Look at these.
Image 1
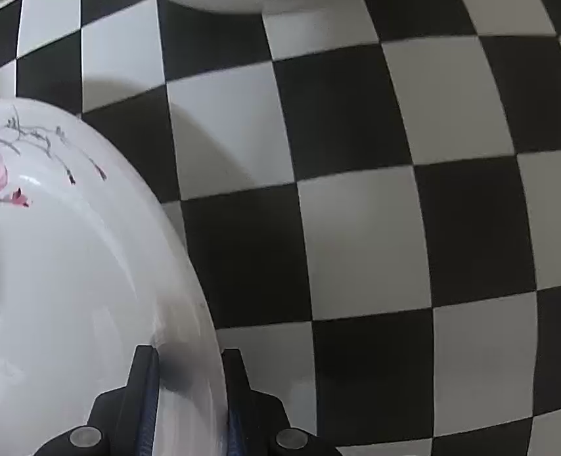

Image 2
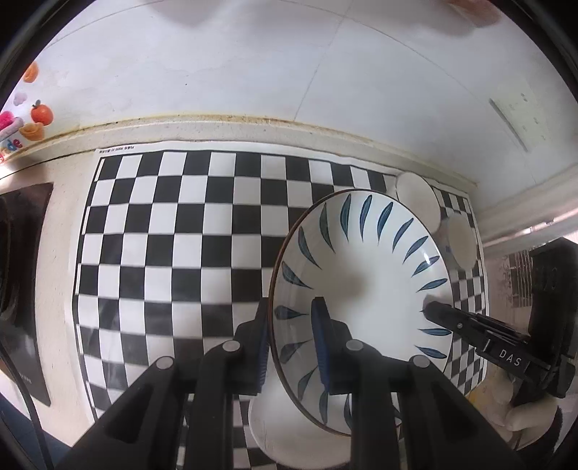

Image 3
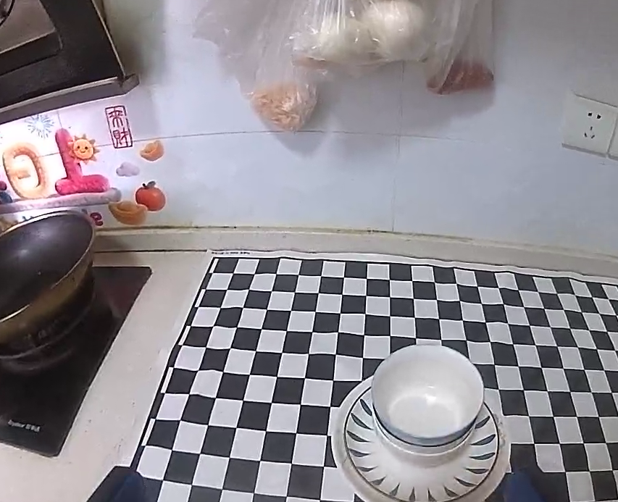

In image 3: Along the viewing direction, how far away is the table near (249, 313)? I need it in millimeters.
703
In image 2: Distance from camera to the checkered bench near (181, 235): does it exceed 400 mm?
no
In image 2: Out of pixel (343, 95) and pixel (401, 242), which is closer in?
pixel (401, 242)
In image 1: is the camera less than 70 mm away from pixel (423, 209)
no
